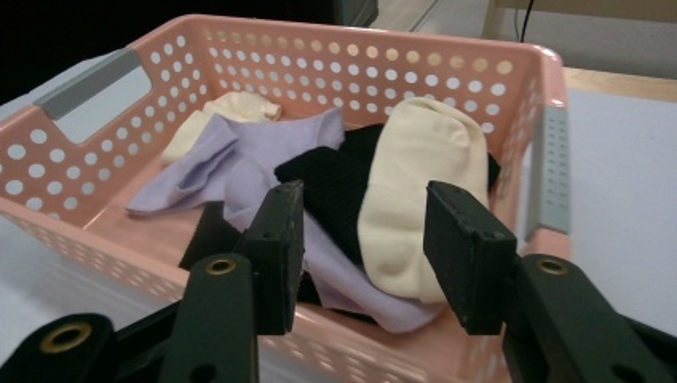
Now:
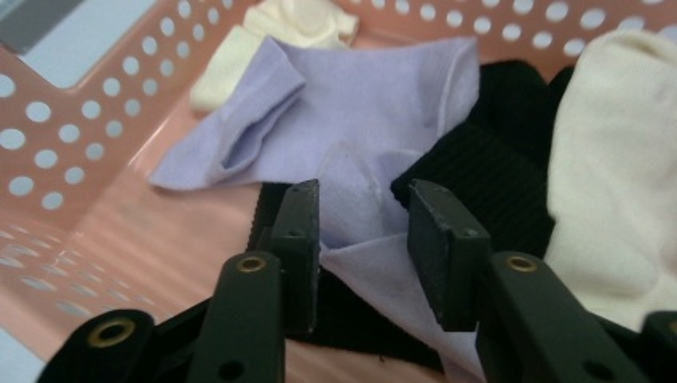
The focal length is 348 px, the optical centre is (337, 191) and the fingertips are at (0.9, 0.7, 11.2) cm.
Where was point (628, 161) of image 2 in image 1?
[425, 165]
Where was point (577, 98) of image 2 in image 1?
[390, 131]
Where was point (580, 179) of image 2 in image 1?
[391, 171]
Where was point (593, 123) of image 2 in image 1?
[400, 143]
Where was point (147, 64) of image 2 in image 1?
[133, 133]
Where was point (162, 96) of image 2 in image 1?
[140, 156]
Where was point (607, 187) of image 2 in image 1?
[411, 178]
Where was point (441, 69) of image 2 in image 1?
[317, 123]
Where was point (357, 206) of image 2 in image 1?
[254, 187]
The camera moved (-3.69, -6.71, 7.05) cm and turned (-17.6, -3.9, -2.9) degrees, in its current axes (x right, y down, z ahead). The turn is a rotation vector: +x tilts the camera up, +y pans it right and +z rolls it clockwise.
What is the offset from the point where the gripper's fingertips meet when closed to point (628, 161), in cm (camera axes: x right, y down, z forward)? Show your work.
In image 1: (425, 165)
Lens distortion: small
Corrected for the turn = (425, 165) rotated by (17.6, 3.9, 2.9) degrees = (463, 55)
Shift in x = 463 - 628 = -165 px
Pixels from centre = 463 - 337 = 126 px
Depth = (focal length * move right - pixels from centre * move ahead) / shift = (348 * (-3.69) - 126 * 7.05) / (-165) = (-1284.12 - 888.3) / (-165) = -2172.42 / (-165) = 13.2 cm
Right of the camera = (x - centre x) * depth / focal length = (628 - 337) * 13.2 / 348 = 11.0 cm
Down from the camera = (y - centre y) * depth / focal length = (161 - 191) * 13.2 / 348 = -1.1 cm
From the fingertips = (right, down, depth) - fingertips = (11.0, -1.1, 13.2) - (0.9, 0.7, 11.2) = (10.1, -1.8, 2.0) cm
Between the fingers? no
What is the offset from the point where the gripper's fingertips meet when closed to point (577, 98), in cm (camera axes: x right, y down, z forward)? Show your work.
In image 1: (390, 131)
Lens distortion: small
Corrected for the turn = (390, 131) rotated by (17.6, 3.9, 2.9) degrees = (428, 13)
Shift in x = 428 - 577 = -149 px
Pixels from centre = 428 - 337 = 91 px
Depth = (focal length * move right - pixels from centre * move ahead) / shift = (348 * (-3.69) - 91 * 7.05) / (-149) = (-1284.12 - 641.55) / (-149) = -1925.67 / (-149) = 12.9 cm
Right of the camera = (x - centre x) * depth / focal length = (577 - 337) * 12.9 / 348 = 8.9 cm
Down from the camera = (y - centre y) * depth / focal length = (98 - 191) * 12.9 / 348 = -3.4 cm
From the fingertips = (right, down, depth) - fingertips = (8.9, -3.4, 12.9) - (0.9, 0.7, 11.2) = (8.0, -4.1, 1.7) cm
Between the fingers? no
